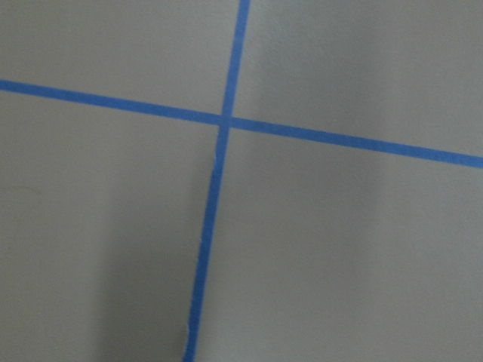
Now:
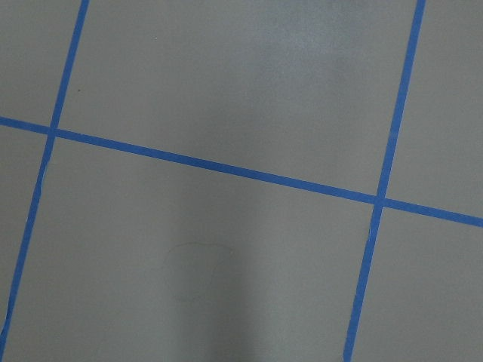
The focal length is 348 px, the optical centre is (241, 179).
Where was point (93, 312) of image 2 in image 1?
out of view
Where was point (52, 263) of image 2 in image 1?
out of view
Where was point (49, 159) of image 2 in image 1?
out of view
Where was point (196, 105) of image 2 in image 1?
out of view
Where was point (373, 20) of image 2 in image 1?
out of view
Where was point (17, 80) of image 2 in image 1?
out of view
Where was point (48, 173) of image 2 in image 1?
out of view
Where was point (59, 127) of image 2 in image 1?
out of view
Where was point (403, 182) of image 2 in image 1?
[253, 96]
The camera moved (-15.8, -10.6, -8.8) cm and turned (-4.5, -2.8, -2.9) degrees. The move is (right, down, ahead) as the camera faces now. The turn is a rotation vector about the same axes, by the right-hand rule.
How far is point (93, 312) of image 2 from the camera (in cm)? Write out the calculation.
Same point in image 1: out of view, so can't triangulate
Estimated depth: about 42.2 cm
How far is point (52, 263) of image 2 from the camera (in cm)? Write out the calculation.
Same point in image 1: out of view, so can't triangulate
Estimated depth: about 42.7 cm
